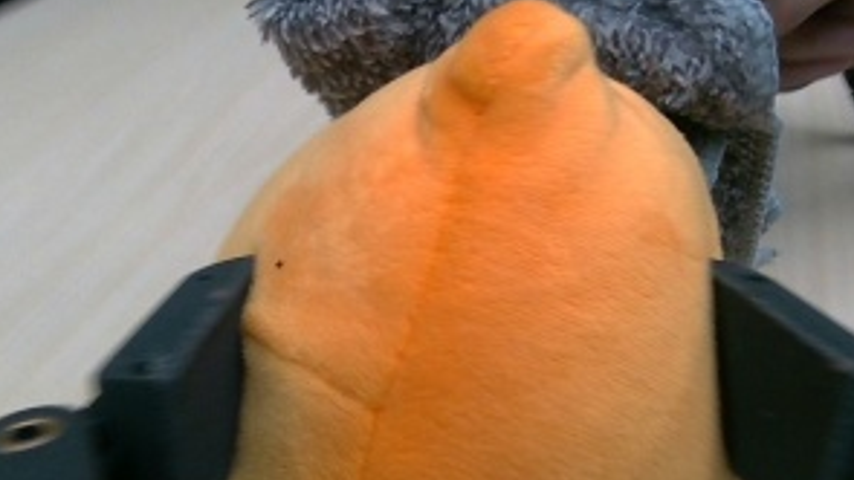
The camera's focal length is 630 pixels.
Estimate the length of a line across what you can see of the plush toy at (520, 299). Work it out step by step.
True span ≈ 6.2 cm
Opposite edges: (250, 299), (710, 299)
Span in the image = 710 - 250 = 460 px
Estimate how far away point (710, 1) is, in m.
0.127
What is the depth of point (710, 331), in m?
0.085
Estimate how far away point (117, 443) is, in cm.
6.4
